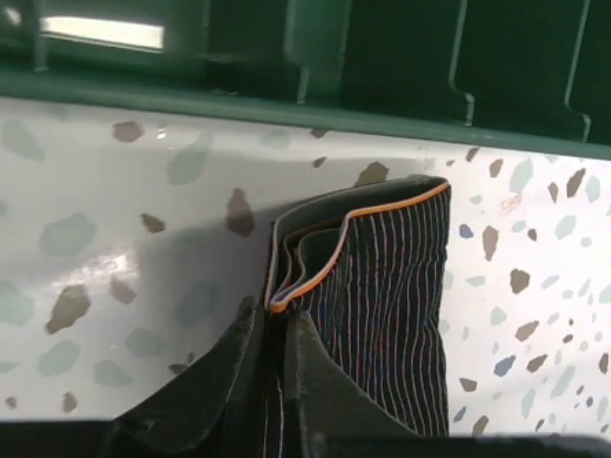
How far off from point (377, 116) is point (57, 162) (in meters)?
0.112

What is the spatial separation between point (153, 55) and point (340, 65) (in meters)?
0.077

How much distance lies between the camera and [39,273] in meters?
0.188

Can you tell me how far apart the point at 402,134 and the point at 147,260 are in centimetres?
11.3

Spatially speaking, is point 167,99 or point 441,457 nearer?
point 441,457

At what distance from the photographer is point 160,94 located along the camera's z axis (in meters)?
0.115

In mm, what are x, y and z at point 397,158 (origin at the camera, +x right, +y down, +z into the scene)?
(43, -33, 252)

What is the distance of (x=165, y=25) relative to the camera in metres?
0.187

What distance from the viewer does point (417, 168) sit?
26.0cm

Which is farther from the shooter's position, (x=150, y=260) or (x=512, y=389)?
(x=512, y=389)

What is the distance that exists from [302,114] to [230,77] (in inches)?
2.62

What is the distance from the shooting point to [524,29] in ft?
0.709

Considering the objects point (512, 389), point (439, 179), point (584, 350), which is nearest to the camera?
point (439, 179)

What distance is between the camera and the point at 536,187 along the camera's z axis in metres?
0.307

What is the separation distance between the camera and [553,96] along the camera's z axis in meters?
0.203

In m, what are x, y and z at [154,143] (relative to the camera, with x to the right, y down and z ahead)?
(-0.055, -0.031, 0.197)

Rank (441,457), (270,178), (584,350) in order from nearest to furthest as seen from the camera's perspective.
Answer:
(441,457) → (270,178) → (584,350)

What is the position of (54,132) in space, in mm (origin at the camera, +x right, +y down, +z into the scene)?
(-84, -32, 179)

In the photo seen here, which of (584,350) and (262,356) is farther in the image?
(584,350)

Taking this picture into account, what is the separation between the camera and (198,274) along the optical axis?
0.714ft

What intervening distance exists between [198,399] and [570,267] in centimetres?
31.9

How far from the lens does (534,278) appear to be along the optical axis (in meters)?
0.327
